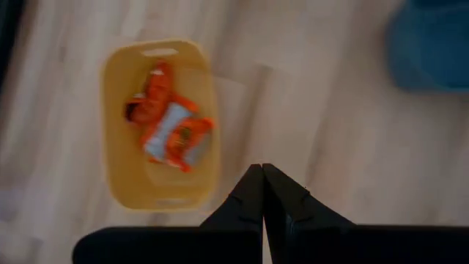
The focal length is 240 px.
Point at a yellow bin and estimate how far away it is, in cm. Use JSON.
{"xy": [150, 186], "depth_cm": 25.4}
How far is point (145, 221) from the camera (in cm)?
27.8
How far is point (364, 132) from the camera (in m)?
0.250
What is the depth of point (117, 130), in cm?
23.2
